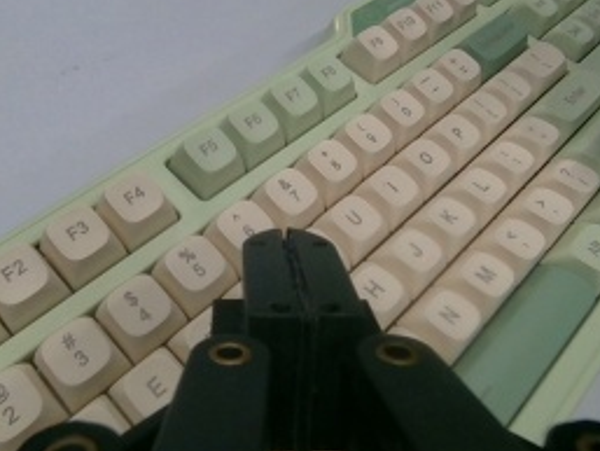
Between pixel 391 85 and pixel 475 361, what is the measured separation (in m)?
0.109

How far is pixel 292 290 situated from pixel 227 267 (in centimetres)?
5.8

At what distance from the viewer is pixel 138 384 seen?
0.117 meters

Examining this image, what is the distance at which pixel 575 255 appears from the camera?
0.166m

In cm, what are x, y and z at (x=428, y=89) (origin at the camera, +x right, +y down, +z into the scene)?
(4.6, -4.9, 19.3)

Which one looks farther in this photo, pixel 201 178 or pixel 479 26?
pixel 479 26

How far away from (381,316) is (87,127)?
145mm

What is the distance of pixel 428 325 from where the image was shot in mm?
142

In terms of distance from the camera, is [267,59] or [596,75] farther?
[267,59]

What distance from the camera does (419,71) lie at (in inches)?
8.18

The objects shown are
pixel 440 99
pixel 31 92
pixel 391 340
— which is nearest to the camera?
pixel 391 340

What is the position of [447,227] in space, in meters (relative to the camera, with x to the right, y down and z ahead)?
(0.044, 0.001, 0.162)

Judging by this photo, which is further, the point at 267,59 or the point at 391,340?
the point at 267,59

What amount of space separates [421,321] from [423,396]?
0.267ft

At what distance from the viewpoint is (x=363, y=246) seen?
15.4 cm

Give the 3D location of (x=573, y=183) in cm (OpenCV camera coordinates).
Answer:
(9.0, -1.4, 18.2)

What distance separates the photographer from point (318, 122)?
18.2cm

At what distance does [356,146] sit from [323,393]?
0.357ft

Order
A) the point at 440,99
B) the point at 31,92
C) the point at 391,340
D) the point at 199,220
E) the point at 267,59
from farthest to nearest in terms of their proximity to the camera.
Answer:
1. the point at 267,59
2. the point at 31,92
3. the point at 440,99
4. the point at 199,220
5. the point at 391,340

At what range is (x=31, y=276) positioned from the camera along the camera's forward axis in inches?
4.80

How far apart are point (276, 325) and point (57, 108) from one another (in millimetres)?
179

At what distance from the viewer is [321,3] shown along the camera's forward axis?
0.281 metres

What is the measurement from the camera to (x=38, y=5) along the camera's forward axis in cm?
24.9
